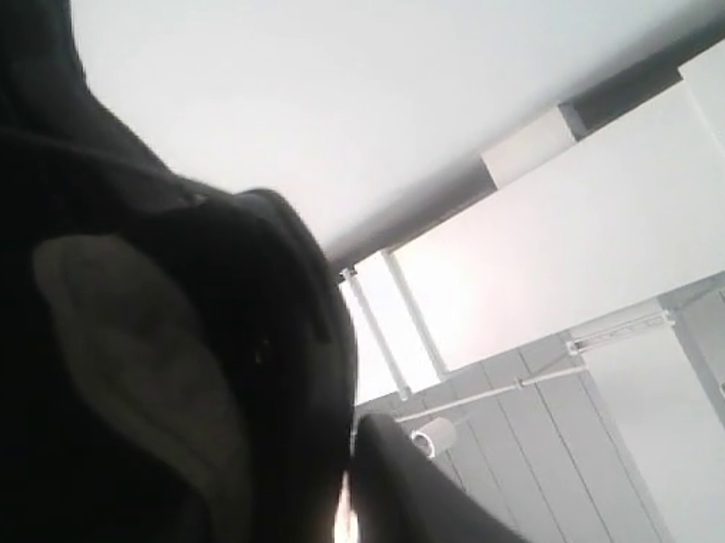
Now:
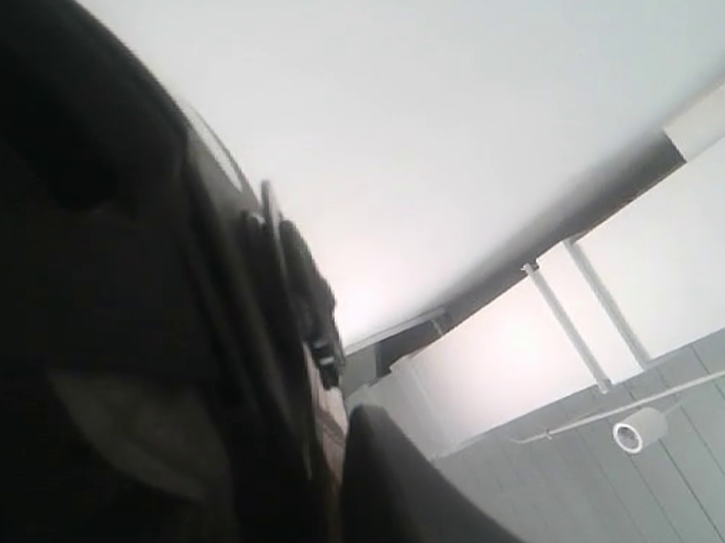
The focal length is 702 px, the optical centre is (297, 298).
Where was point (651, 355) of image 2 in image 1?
[448, 367]
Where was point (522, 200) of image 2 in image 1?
[349, 207]
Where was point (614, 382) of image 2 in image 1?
[413, 390]
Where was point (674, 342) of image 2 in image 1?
[470, 357]
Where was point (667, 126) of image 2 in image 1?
[483, 152]
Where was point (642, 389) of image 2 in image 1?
[434, 398]
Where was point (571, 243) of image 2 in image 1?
[388, 254]
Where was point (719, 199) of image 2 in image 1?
[523, 228]
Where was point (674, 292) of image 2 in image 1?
[475, 310]
